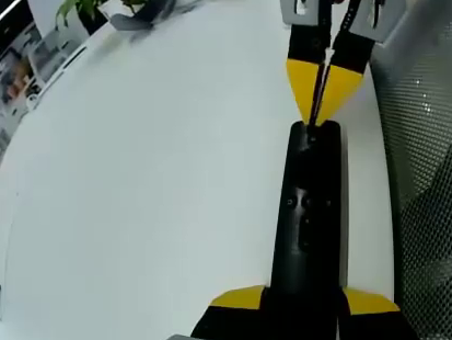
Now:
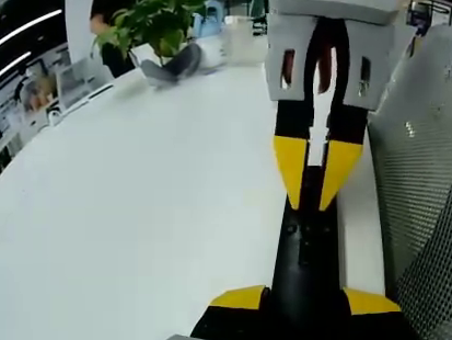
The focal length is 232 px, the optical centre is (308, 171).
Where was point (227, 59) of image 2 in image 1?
out of view
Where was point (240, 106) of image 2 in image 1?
[224, 42]
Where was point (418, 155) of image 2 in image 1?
[424, 93]
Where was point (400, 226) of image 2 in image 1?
[405, 166]
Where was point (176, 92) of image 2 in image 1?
[154, 38]
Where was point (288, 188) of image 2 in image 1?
moved
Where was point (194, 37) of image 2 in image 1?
out of view
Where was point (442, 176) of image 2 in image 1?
[450, 119]
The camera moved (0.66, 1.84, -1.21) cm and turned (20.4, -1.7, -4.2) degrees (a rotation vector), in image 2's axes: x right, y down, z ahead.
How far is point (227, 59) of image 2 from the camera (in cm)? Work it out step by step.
Same point in image 1: out of view, so can't triangulate
Estimated depth ≈ 56.5 cm
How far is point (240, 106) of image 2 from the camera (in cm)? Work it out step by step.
Same point in image 1: (224, 42)
Lens distortion: too large to triangulate
Estimated depth ≈ 33.9 cm
